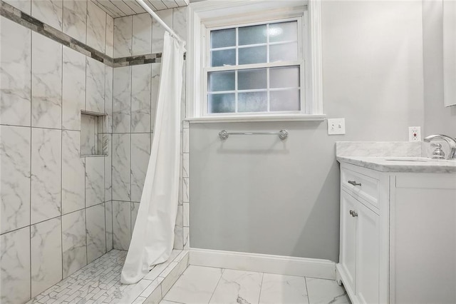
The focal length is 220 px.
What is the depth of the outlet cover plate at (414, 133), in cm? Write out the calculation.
Endpoints: (414, 126), (414, 141)
Actual size ≈ 10.6 cm
Apparent size = 141 - 126 = 15 px
Depth = focal length * actual size / apparent size = 220 * 10.6 / 15 = 155.5 cm
